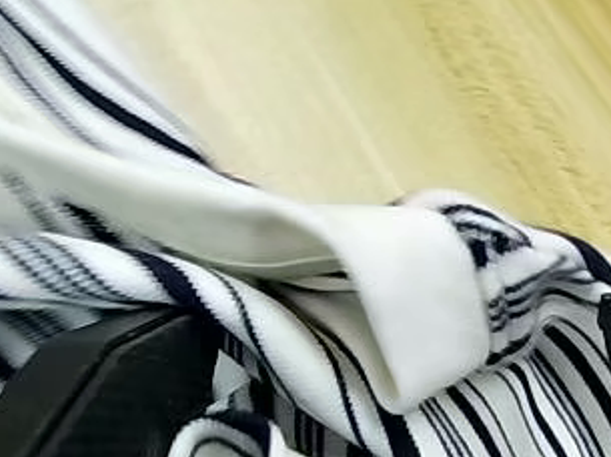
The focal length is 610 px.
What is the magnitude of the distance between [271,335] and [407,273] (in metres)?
0.02

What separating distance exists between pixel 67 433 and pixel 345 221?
0.04 meters

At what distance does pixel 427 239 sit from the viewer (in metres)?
0.09

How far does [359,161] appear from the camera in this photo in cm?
13.2

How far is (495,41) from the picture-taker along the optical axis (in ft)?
0.51

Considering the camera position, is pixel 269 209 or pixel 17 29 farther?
pixel 17 29

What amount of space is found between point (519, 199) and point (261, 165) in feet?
0.19

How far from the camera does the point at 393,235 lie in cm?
9.0

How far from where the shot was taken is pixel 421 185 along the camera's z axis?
132 mm

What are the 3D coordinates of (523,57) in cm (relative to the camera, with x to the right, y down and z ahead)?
(5.6, -4.5, 15.4)

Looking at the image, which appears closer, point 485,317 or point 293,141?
point 485,317

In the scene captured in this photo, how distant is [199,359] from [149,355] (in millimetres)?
13

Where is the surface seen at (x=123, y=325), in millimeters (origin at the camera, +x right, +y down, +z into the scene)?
(-22, 12, 82)

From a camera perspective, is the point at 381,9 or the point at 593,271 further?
the point at 381,9

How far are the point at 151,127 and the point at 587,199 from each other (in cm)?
9.7

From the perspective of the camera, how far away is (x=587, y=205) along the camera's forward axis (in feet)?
0.45

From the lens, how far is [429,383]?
9.1cm

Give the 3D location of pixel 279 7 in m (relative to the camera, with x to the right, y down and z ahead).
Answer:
(-0.005, -0.050, 0.147)

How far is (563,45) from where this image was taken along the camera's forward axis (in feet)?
0.52

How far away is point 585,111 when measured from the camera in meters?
0.15

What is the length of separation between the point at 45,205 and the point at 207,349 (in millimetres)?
30
